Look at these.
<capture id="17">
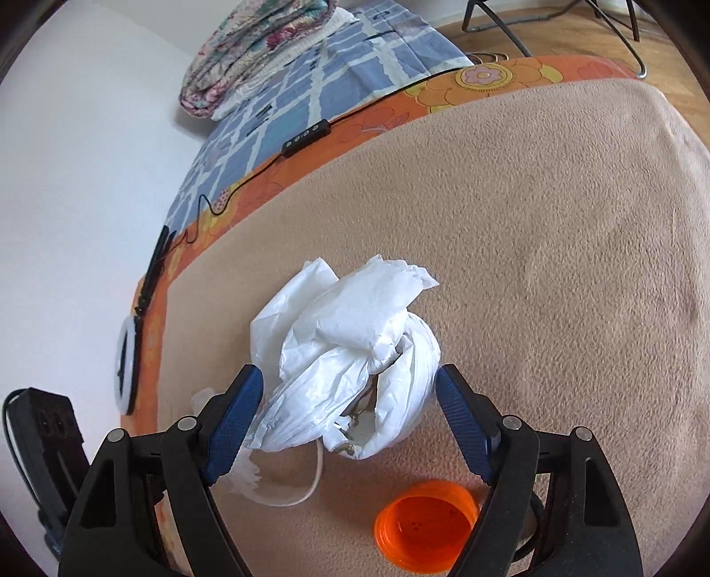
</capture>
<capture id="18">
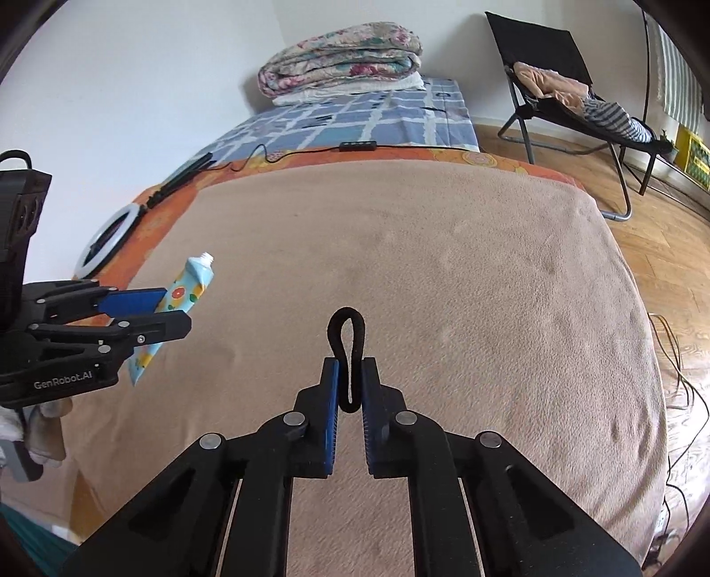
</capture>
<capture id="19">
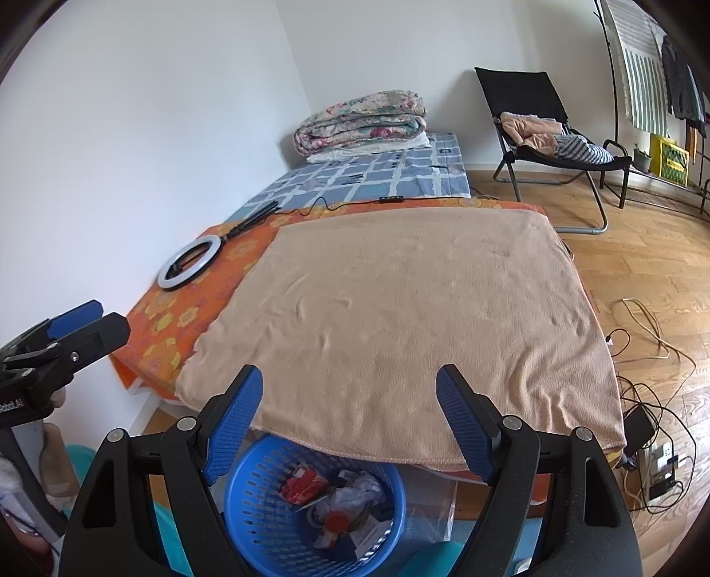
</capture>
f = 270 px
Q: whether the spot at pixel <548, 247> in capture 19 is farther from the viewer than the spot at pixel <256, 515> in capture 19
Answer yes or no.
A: yes
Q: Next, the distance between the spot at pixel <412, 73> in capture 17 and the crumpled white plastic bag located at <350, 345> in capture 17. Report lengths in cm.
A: ~34.4 cm
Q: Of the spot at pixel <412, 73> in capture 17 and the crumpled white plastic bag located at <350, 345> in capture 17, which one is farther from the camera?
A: the spot at pixel <412, 73> in capture 17
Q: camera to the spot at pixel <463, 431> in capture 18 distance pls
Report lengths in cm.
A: ~14.5 cm
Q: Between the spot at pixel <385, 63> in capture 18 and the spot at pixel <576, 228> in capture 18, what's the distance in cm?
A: ~102.5 cm
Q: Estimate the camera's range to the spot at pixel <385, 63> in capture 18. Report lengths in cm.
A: ~79.2 cm
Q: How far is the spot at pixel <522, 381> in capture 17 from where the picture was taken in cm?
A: ~9.7 cm
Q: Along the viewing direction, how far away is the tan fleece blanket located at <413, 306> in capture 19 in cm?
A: ~38.8 cm
